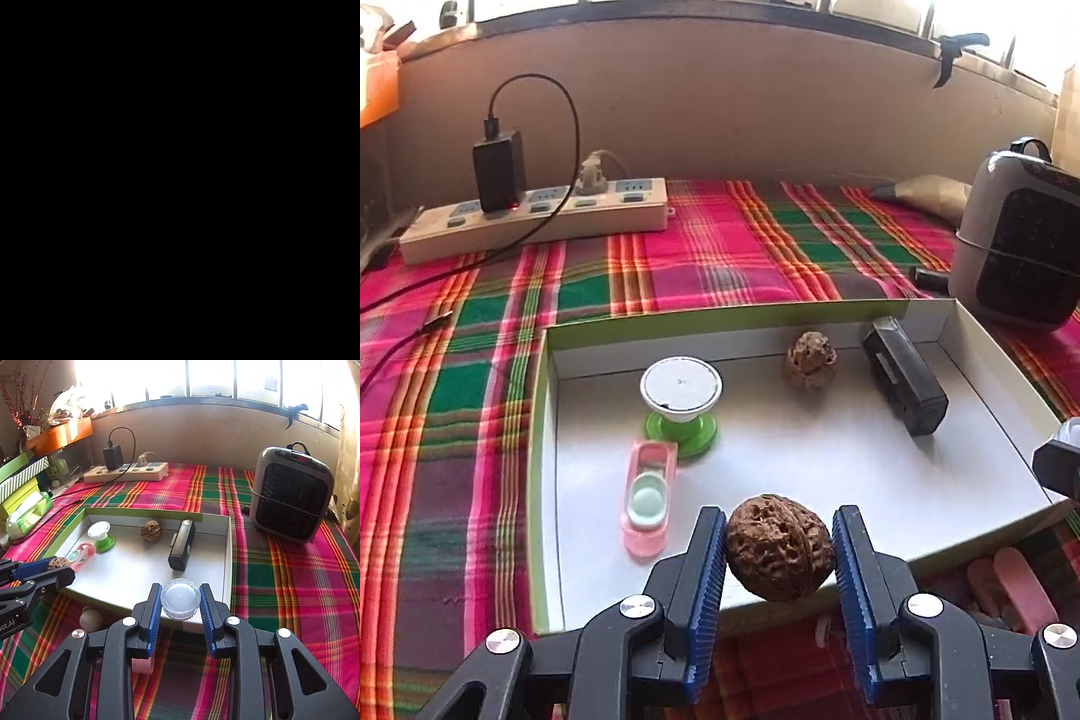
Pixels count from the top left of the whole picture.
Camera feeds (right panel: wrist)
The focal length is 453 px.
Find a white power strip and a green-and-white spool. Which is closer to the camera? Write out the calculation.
White power strip: pixel (535, 218), depth ≈ 31.0 cm
Green-and-white spool: pixel (680, 405), depth ≈ 17.7 cm
Comparison: 17.7 < 31.0
Answer: green-and-white spool
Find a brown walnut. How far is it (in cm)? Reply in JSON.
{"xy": [812, 359], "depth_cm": 21.9}
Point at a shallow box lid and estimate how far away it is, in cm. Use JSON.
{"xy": [983, 361], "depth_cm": 24.9}
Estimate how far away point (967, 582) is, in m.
0.17
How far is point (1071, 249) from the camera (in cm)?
26.5
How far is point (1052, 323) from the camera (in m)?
0.31
